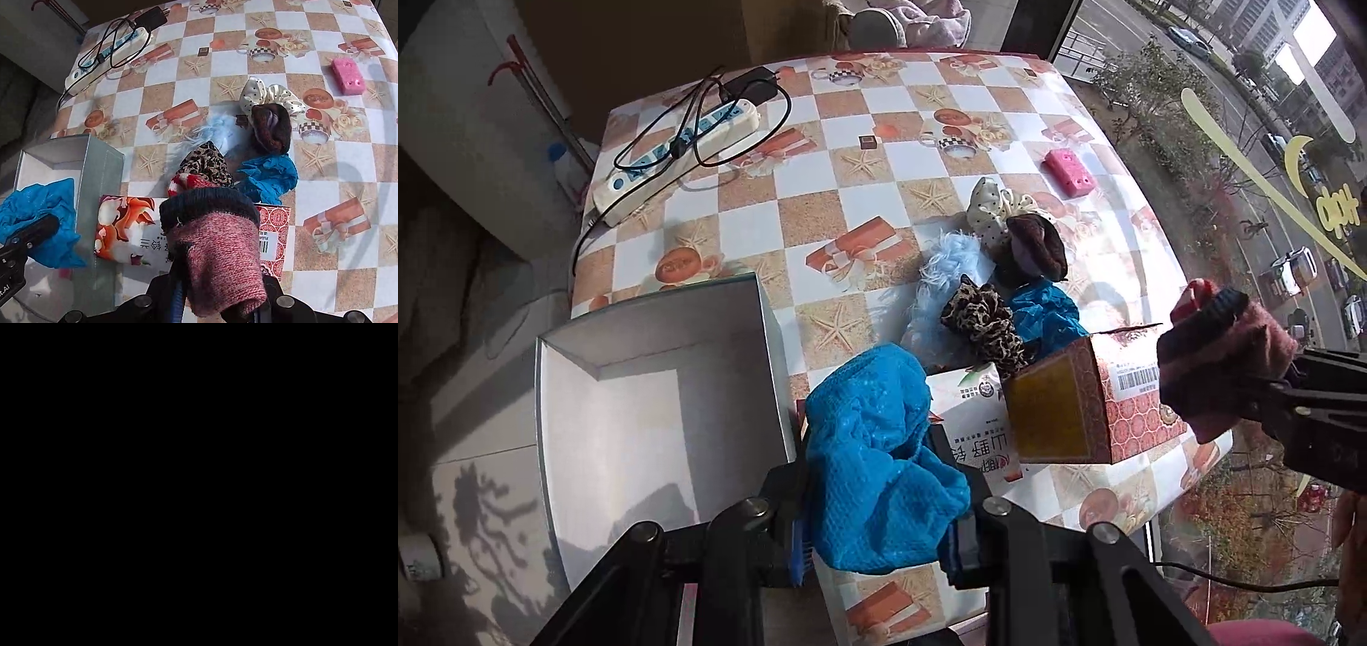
Q1. At what distance from the camera does the white floral tissue box @ x=127, y=233 appear?
A: 48 centimeters
B: 28 centimeters
C: 17 centimeters
A1. B

Q2. At what distance from the camera does the dark cuff @ x=211, y=202 appear?
A: 4 centimeters
B: 9 centimeters
A2. B

Q3. At what distance from the camera does pixel x=122, y=39 appear?
A: 72 centimeters
B: 167 centimeters
C: 47 centimeters
D: 109 centimeters
A3. C

Q4. At what distance from the camera does pixel x=152, y=303 appear?
A: 2 centimeters
B: 3 centimeters
C: 7 centimeters
A4. C

Q5. At what distance from the camera does pixel x=108, y=83 appear?
A: 22 centimeters
B: 47 centimeters
C: 100 centimeters
D: 214 centimeters
A5. B

Q6. At what distance from the camera does pixel x=190, y=272 appear?
A: 5 centimeters
B: 8 centimeters
A6. B

Q7. Camera distance of pixel x=203, y=253?
A: 12 centimeters
B: 8 centimeters
A7. B

Q8. Where along the depth axis is pixel x=269, y=132, counting from the camera?
A: 27 centimeters
B: 16 centimeters
A8. A

